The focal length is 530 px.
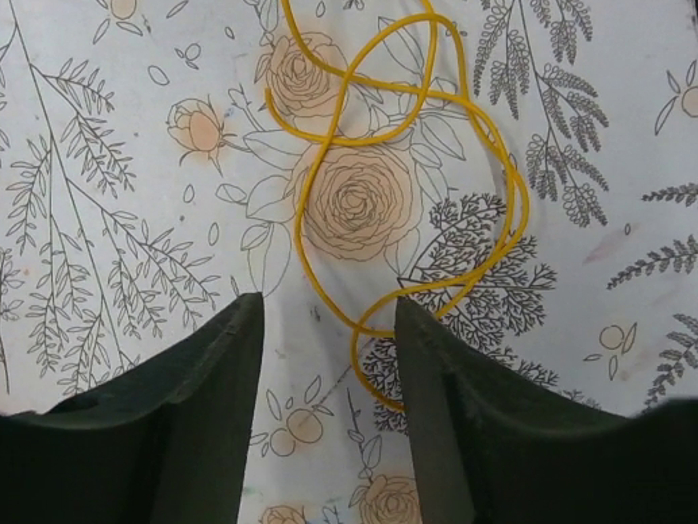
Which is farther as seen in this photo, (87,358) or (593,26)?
(87,358)

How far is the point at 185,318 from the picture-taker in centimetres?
17.8

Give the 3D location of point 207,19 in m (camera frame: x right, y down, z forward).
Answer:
(-0.045, -0.077, 0.164)

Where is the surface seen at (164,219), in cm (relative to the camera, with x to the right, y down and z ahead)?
(-6.2, -1.4, 17.5)

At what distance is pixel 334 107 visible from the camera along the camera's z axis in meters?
0.164

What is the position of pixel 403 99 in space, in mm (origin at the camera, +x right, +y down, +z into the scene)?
(16, -50, 161)

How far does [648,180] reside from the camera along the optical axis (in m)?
0.158

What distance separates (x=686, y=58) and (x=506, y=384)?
4.94 inches

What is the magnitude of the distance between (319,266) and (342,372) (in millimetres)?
36

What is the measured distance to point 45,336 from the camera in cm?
18.5

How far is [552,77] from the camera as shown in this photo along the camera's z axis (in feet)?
0.513

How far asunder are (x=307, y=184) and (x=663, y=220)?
0.354ft

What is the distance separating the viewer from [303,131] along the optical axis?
165 mm

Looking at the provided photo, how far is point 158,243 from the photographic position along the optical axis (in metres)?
0.176

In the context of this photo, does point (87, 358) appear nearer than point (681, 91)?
No

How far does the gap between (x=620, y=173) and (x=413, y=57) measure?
0.071 m

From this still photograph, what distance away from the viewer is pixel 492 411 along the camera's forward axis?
7.1 centimetres

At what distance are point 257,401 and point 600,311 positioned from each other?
11.8 centimetres

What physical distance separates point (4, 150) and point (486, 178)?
162mm

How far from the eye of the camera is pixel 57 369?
0.611 feet
